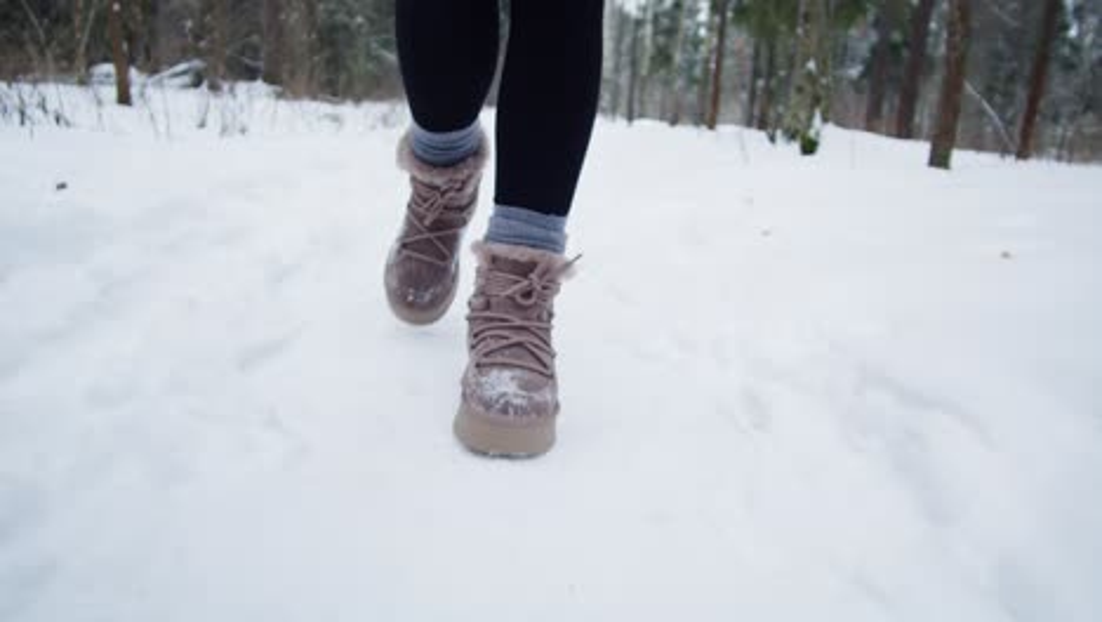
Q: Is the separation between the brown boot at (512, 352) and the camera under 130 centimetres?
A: yes
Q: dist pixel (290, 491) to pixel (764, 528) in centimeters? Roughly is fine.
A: 43
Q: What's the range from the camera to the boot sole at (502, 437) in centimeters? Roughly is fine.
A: 80
